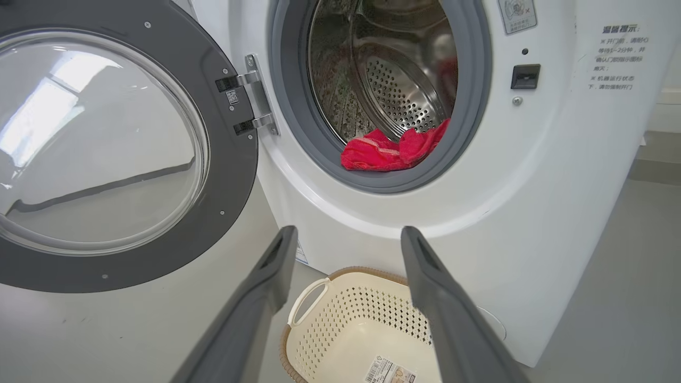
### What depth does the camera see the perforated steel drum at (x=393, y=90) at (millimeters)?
That's 682 mm.

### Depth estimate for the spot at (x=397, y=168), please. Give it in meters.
Around 0.445 m.

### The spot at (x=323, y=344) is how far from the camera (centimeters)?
47.6 cm or so.

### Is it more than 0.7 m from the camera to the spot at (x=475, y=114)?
No.

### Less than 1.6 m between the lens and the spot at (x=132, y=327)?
Yes.

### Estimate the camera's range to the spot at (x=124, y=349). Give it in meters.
It's about 0.598 m away.

